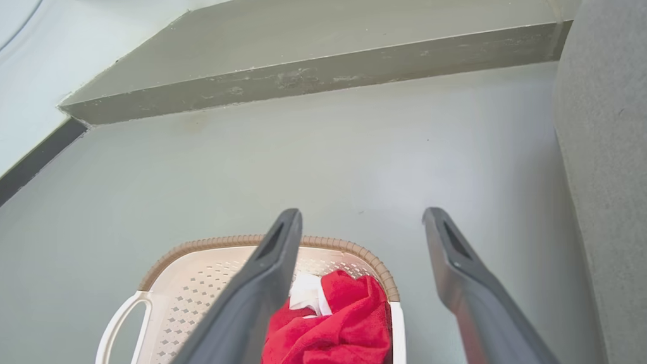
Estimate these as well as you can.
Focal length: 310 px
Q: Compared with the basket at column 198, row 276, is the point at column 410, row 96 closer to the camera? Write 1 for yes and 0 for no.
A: 0
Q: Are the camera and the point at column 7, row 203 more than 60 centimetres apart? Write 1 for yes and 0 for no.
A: 1
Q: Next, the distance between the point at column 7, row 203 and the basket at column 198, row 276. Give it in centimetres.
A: Around 73.6 centimetres.
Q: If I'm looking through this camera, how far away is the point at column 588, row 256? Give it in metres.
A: It's roughly 0.239 metres from the lens.
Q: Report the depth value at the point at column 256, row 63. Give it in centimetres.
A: The camera is 58.5 centimetres from the point at column 256, row 63.
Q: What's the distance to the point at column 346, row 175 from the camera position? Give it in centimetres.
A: Somewhere near 48.8 centimetres.
